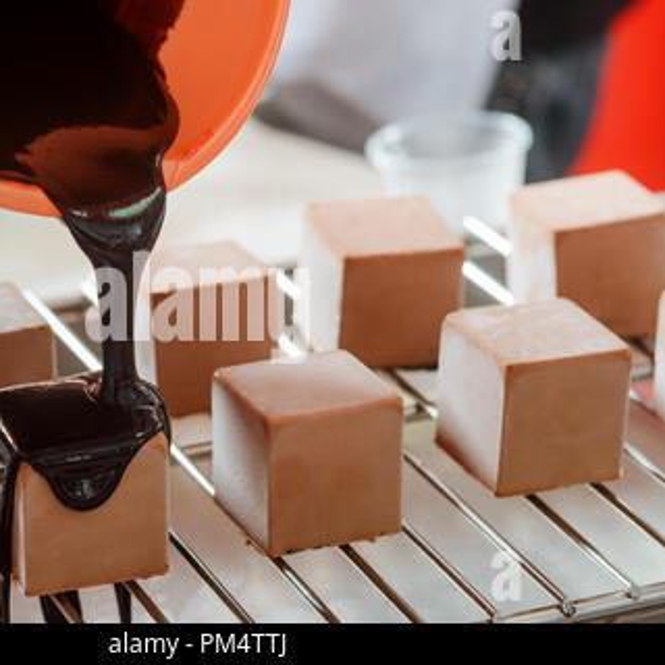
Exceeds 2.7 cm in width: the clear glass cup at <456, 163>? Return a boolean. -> True
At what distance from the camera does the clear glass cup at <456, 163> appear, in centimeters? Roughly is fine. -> 107 cm.
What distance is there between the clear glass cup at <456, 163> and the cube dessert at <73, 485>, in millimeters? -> 392 mm.
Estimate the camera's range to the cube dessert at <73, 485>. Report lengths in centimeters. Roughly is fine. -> 73 cm.
